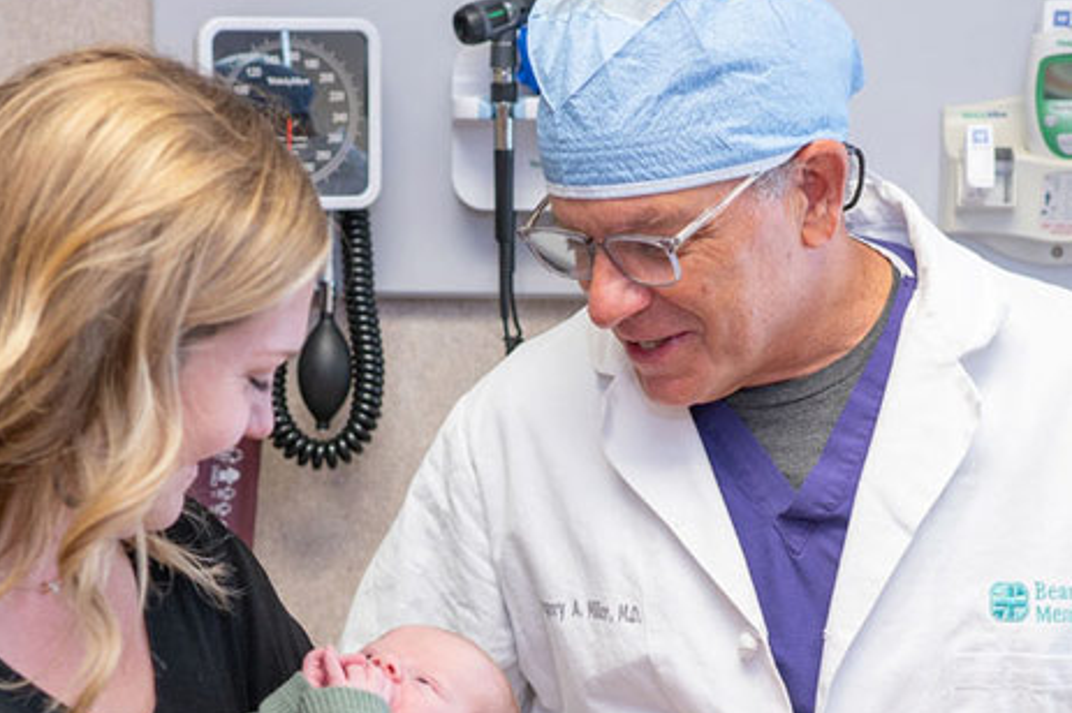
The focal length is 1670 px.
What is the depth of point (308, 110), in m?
1.791
